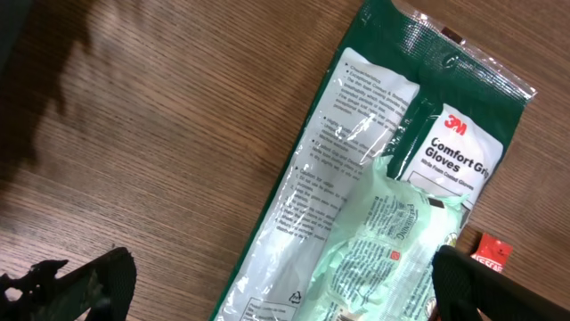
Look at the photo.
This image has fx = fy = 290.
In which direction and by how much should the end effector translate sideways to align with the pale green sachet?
0.058 metres right
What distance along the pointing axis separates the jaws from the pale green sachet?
0.049 metres
